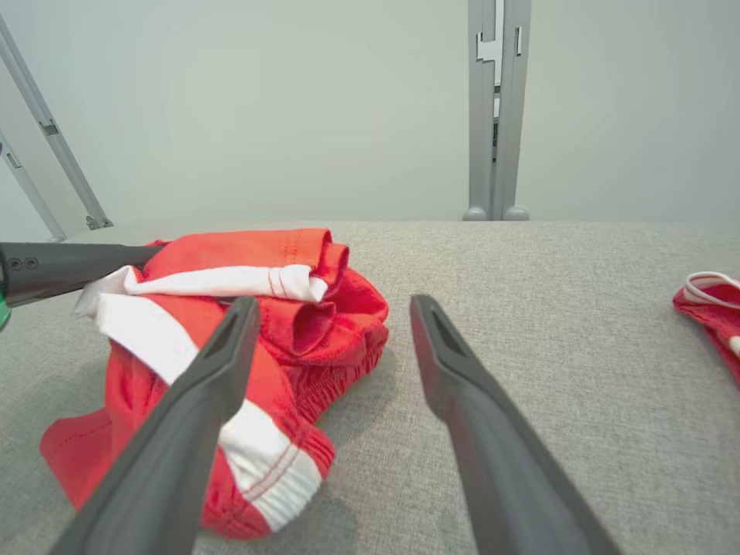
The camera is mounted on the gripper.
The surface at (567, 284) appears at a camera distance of 27 centimetres.
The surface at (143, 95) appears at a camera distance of 72 centimetres.
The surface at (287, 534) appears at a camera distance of 15 centimetres.
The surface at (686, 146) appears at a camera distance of 54 centimetres.
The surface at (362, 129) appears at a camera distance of 64 centimetres.
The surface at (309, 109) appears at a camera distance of 65 centimetres.
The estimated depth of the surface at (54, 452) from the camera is 18 centimetres.
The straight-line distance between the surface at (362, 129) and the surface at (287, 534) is 61 centimetres.
